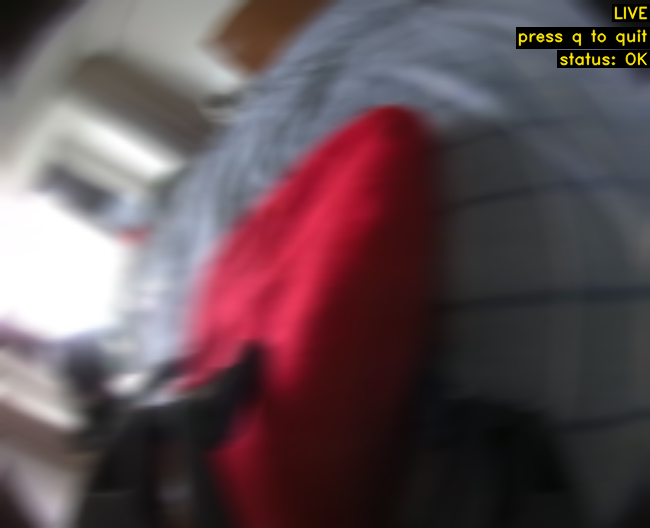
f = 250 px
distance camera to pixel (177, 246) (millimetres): 461
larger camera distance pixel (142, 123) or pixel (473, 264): pixel (142, 123)
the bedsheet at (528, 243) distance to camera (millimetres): 75
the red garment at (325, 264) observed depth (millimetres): 97
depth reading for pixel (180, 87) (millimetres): 1409
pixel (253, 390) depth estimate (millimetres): 89
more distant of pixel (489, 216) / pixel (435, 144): pixel (435, 144)
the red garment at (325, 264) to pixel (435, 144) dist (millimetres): 101
